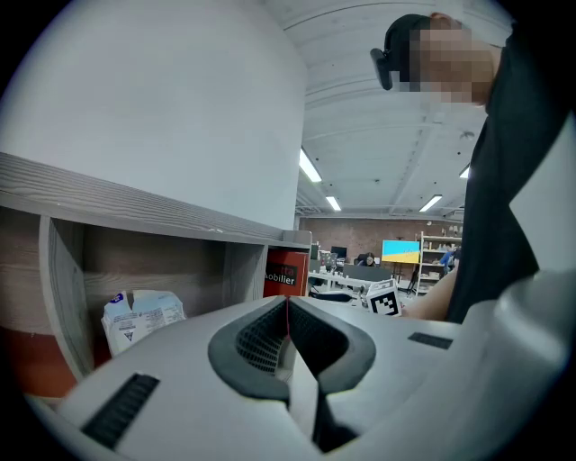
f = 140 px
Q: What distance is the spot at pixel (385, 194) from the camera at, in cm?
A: approx. 328.4 centimeters
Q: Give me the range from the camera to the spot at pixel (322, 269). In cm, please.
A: approx. 255.6 centimeters
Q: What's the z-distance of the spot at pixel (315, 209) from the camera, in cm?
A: approx. 493.4 centimeters
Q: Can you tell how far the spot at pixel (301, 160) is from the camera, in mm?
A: approx. 1827 millimeters
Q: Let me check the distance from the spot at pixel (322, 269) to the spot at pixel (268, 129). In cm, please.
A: approx. 251.6 centimeters
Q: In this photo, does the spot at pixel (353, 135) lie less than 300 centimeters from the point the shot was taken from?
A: yes
